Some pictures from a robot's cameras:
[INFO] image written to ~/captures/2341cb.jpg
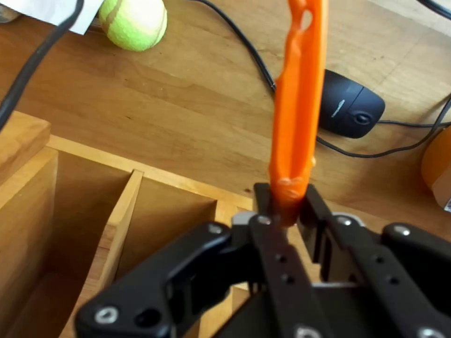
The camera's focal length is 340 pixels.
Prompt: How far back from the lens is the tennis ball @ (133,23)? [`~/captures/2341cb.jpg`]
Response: Roughly 31.3 cm

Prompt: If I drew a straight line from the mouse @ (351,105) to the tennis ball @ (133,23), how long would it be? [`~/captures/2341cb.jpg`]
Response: Roughly 23.6 cm

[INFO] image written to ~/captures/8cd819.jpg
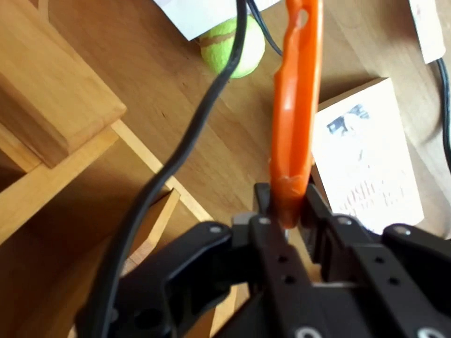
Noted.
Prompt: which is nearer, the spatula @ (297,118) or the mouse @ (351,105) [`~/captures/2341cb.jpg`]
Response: The spatula

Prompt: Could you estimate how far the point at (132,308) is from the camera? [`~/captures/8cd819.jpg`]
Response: Roughly 8.5 cm

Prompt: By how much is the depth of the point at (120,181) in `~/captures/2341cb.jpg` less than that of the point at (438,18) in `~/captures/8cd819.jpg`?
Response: 6.0 cm

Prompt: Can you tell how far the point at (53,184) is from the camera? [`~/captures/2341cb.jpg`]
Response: Roughly 27.7 cm

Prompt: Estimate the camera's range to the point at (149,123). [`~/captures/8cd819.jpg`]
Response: Roughly 43.1 cm

